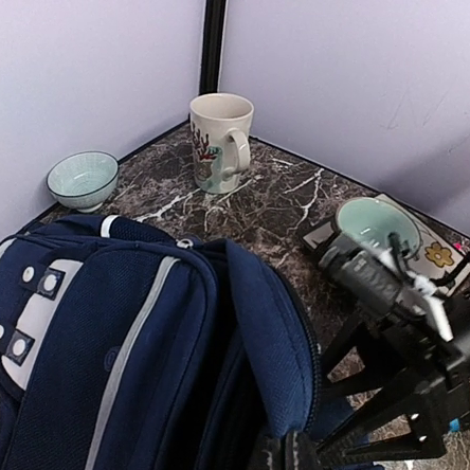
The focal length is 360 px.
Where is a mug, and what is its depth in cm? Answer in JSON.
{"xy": [219, 140], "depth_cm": 48.3}
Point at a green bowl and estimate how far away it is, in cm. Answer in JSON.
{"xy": [365, 219], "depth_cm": 49.3}
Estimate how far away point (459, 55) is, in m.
0.476
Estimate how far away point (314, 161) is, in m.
0.755
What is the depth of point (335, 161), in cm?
73.1
